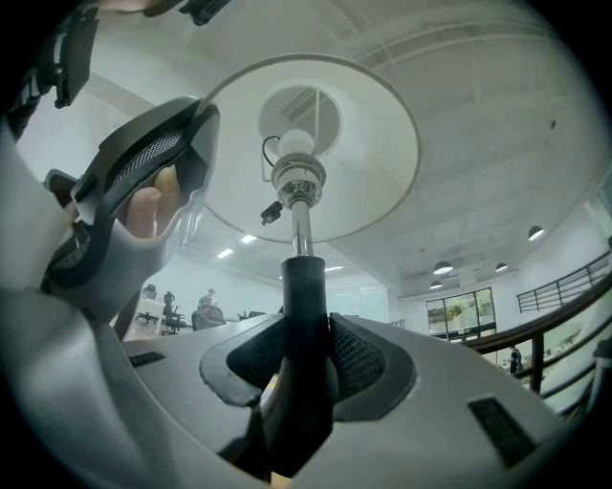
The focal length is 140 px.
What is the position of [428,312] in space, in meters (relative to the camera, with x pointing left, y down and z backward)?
(-5.828, 3.250, -5.267)

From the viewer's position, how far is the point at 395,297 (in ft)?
18.442

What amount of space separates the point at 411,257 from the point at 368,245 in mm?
3377

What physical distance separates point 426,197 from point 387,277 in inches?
96.56

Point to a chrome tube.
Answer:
(298, 234)

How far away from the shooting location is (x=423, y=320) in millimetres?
5196

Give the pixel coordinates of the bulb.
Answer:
[296, 142]

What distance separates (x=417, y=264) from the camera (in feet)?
17.194

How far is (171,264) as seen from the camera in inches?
171.49

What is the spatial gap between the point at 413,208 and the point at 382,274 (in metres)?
1.825

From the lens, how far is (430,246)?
4107 mm

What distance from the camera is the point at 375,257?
3.183 m

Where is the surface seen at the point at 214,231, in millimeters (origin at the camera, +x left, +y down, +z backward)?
(3065, -435, -4372)

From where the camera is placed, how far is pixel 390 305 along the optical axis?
4.898 metres

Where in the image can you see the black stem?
(304, 296)

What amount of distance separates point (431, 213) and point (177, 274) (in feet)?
27.840

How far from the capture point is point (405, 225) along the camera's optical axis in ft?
11.329
